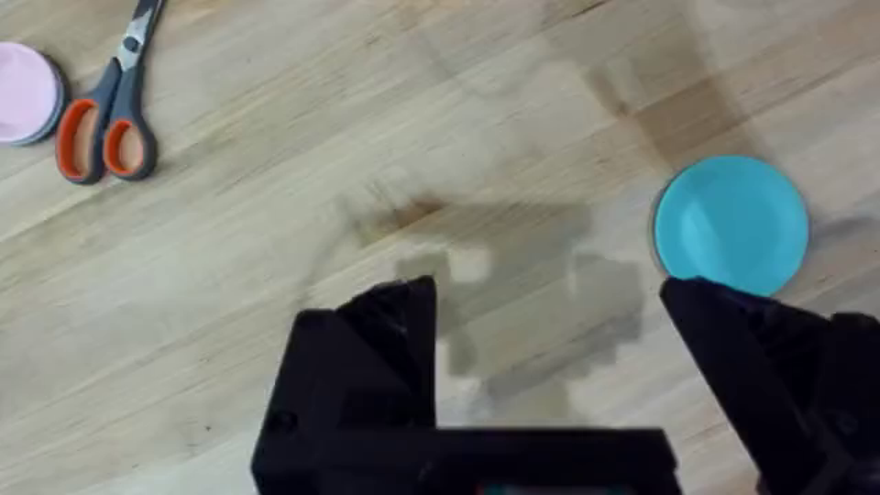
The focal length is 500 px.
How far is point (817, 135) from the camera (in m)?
0.391
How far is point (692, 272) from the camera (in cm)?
38.8
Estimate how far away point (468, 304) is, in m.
0.400
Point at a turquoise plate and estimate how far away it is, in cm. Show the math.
Pixel: (732, 220)
Opposite edges: (658, 205), (808, 238)
Apparent size = √((808 − 658)² + (238 − 205)²) = 154 px
Actual size ≈ 11.5 cm
Depth = focal length × actual size / apparent size = 500 × 11.5 / 154 = 37.3 cm
